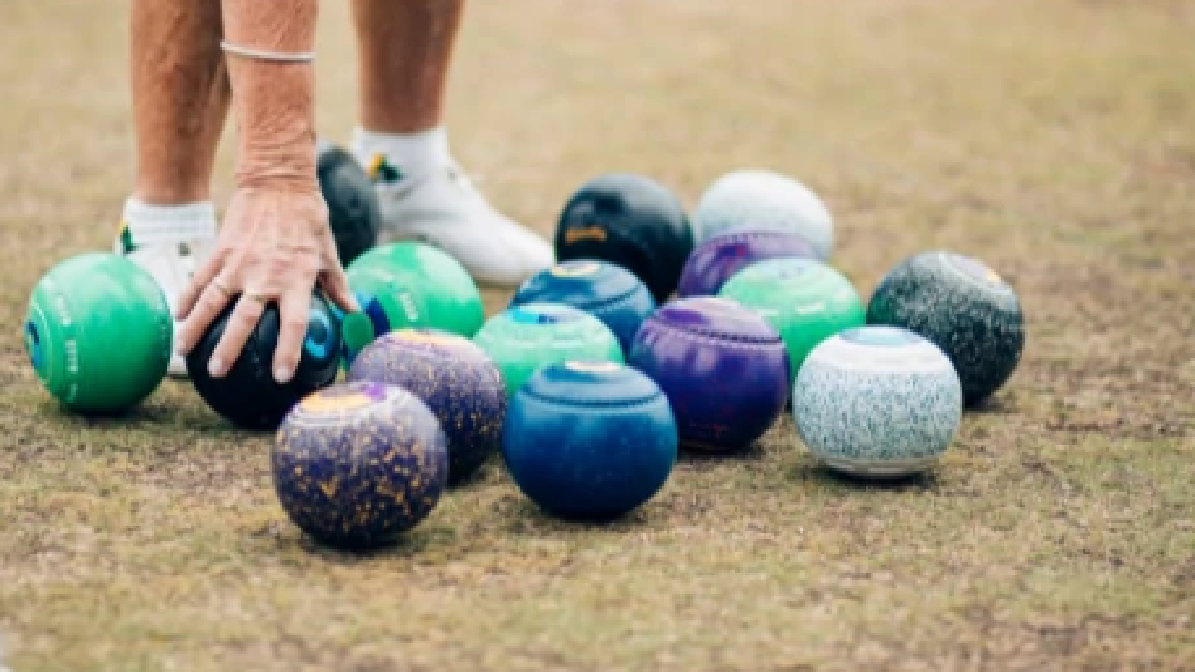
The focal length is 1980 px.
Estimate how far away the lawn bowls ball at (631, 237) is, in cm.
401.2
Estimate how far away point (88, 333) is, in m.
3.322
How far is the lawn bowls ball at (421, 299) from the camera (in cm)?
357.6
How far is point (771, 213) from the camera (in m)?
4.133
